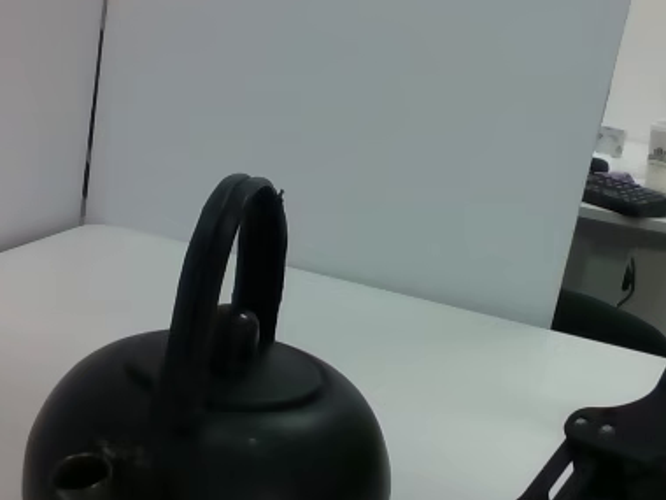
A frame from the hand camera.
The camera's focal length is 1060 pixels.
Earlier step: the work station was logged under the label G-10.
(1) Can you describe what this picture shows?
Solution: A dark teapot with an arched handle sits on a white table in front of a pale partition, with part of a black gripper at the lower right and a keyboard on another desk in the background.
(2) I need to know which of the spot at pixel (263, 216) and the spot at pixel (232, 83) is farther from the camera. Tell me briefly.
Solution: It's the spot at pixel (232, 83).
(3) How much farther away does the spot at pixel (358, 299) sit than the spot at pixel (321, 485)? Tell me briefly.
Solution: About 463 millimetres further away.
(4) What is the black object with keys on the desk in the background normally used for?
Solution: Typing on a computer
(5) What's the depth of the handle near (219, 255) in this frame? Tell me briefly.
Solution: The camera is 348 millimetres from the handle near (219, 255).
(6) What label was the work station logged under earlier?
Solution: The work station was logged under the label G-10.
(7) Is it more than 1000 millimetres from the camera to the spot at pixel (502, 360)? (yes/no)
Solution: No.
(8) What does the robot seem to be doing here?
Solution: Possibly reaching for the teapot
